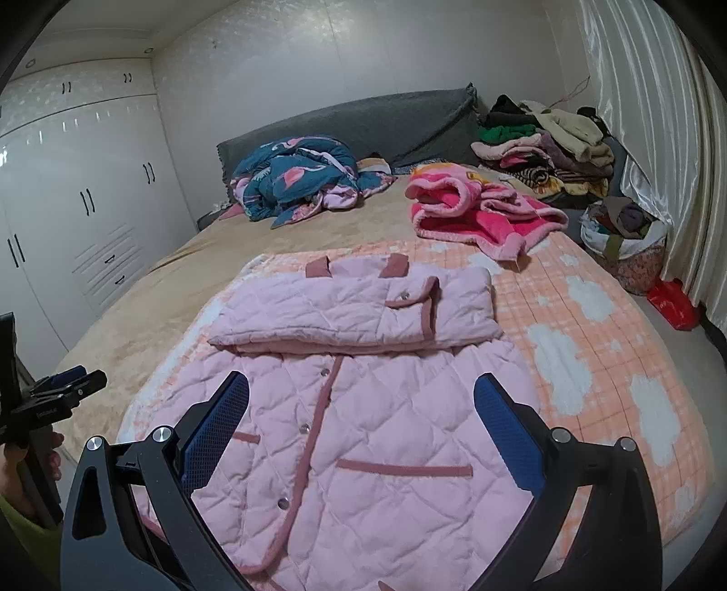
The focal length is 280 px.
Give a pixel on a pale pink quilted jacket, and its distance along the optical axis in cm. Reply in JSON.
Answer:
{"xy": [364, 432], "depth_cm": 29.5}

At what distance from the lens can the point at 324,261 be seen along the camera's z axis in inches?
26.14

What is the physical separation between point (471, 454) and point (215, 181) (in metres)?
2.99

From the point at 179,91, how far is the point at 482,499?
3481 mm

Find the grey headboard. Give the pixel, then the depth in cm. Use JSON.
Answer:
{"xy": [364, 123], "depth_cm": 181.2}

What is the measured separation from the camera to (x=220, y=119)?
2.01 metres

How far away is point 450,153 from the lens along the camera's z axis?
5.868ft

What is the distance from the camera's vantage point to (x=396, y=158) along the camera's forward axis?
1.87m

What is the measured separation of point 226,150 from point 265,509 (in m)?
2.62

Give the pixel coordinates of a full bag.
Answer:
(627, 237)

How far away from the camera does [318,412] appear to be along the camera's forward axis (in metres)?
0.33

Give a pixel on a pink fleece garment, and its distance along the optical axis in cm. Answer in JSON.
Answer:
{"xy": [482, 209], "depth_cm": 74.1}

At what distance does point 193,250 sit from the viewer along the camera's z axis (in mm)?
1317

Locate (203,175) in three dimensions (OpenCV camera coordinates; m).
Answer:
(-1.639, -1.276, 2.351)

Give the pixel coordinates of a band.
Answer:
(395,266)

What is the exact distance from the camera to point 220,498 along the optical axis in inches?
9.26

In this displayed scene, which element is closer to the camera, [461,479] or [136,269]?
[461,479]

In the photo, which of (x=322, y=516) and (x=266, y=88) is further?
(x=266, y=88)

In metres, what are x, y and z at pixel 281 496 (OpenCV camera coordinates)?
(-0.088, 0.217, 0.241)

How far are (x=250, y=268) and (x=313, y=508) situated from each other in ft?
2.49

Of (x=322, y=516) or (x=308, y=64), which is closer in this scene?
(x=322, y=516)

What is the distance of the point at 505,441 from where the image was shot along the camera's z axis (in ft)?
0.25
